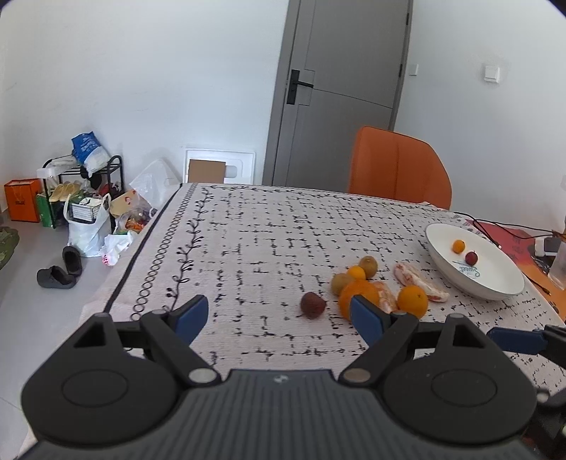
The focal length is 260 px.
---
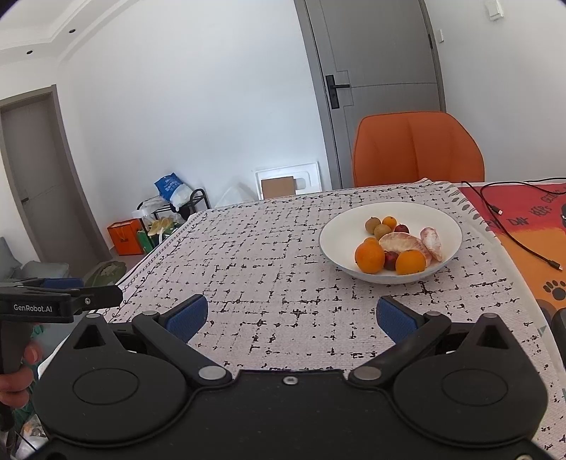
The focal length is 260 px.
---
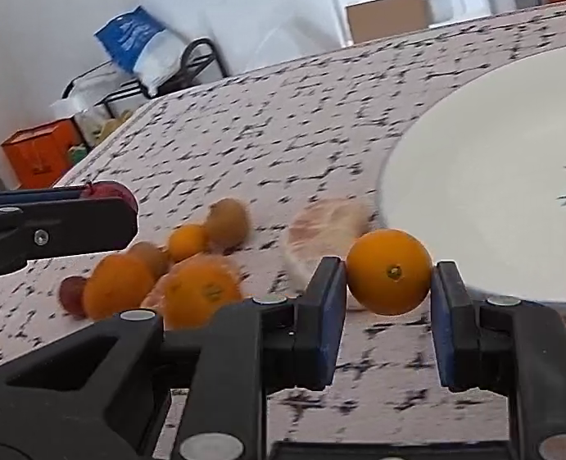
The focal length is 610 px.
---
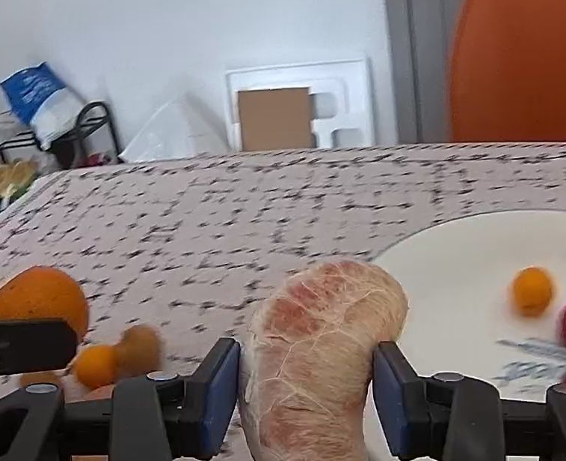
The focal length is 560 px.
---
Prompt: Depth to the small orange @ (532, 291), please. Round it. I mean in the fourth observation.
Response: Roughly 0.3 m.

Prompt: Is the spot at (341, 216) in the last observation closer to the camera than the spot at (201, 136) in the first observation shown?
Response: Yes.

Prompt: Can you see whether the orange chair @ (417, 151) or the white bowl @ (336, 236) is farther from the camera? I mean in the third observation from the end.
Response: The orange chair.

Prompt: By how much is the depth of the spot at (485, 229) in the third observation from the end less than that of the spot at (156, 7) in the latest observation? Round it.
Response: 1.4 m.

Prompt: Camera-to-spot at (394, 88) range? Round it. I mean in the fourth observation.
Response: Roughly 1.7 m.

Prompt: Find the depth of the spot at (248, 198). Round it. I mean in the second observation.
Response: Roughly 1.9 m.

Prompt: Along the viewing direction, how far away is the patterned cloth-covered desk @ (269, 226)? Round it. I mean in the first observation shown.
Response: Roughly 0.4 m.

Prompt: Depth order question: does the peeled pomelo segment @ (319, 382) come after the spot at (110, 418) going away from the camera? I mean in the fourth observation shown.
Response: Yes.

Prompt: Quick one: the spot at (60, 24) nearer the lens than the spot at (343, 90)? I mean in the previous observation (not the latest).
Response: No.

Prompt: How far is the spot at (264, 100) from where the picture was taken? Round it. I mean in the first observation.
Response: Roughly 1.5 m.

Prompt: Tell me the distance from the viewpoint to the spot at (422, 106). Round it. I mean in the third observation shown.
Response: Roughly 0.4 m.

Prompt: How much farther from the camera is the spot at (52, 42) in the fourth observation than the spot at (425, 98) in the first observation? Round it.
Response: 0.6 m.

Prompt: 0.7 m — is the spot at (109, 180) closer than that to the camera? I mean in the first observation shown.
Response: No.

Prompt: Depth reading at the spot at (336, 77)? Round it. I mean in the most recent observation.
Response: Roughly 1.7 m.

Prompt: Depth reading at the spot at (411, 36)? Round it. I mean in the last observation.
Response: Roughly 1.6 m.

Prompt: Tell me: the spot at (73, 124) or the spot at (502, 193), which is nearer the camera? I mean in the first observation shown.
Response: The spot at (502, 193).

